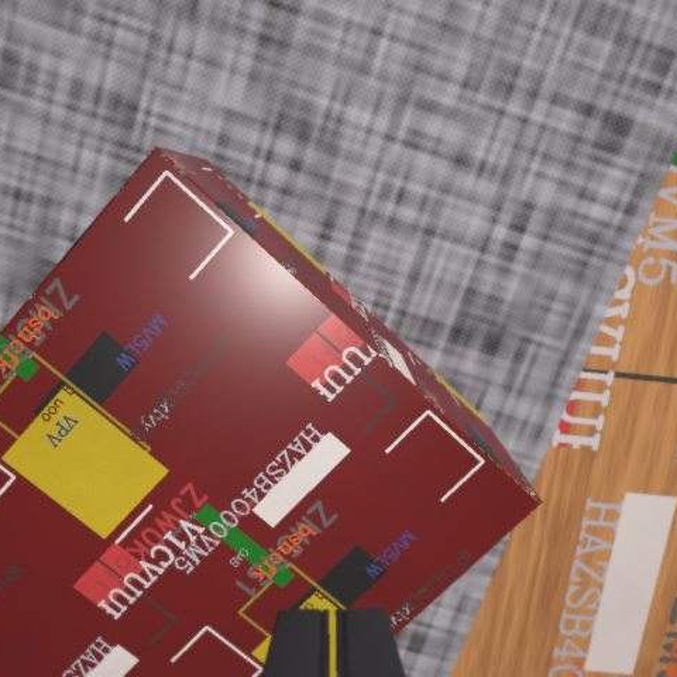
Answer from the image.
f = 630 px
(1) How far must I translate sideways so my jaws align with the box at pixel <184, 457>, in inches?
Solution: Roughly 1.7 in left.
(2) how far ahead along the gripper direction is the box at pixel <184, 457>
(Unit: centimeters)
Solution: Approx. 7.5 cm.
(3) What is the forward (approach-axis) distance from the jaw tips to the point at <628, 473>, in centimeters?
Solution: Approx. 15.5 cm.
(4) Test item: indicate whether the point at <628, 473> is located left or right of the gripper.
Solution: The point at <628, 473>? right.
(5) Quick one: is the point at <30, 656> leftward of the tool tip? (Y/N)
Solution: Y.
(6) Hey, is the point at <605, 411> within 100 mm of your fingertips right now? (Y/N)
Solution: N.
